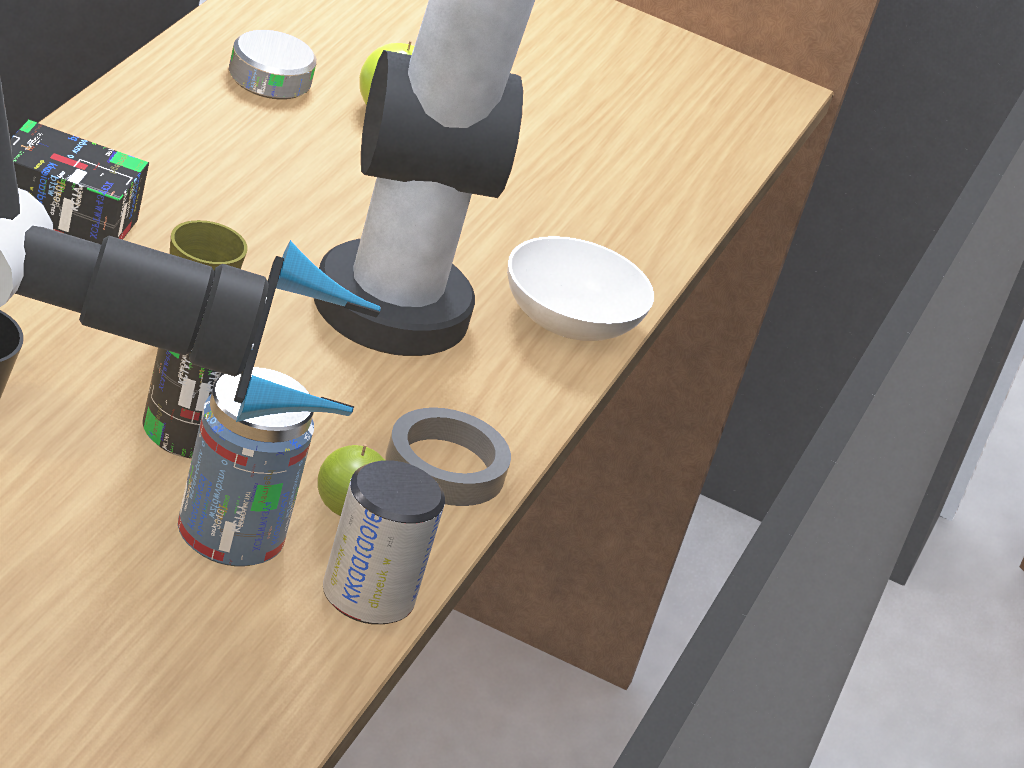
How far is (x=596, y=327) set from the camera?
2474mm

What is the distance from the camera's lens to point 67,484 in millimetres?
2167

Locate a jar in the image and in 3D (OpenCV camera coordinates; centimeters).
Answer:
(243,477), at (-20.3, 7.1, 207.9)

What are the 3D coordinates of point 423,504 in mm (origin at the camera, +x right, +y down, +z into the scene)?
(-67, 91, 2076)

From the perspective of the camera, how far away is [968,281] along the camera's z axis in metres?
2.214

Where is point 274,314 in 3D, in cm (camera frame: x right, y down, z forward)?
(-21.1, -6.2, 243.3)

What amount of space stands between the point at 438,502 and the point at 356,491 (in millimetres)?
63

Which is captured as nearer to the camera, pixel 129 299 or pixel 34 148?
pixel 129 299

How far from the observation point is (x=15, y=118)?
2983mm

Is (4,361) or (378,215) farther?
(378,215)

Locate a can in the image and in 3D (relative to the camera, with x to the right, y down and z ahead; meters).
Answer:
(272,64), at (-0.238, -0.318, 2.727)

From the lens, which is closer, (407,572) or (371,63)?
(407,572)

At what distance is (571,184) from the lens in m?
2.753

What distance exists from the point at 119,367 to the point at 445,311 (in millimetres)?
305

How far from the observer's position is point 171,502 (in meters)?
2.181

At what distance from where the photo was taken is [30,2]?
2.892m

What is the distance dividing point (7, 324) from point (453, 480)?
38.3 cm

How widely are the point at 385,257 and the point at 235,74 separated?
423 mm

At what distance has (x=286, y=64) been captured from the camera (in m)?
2.734
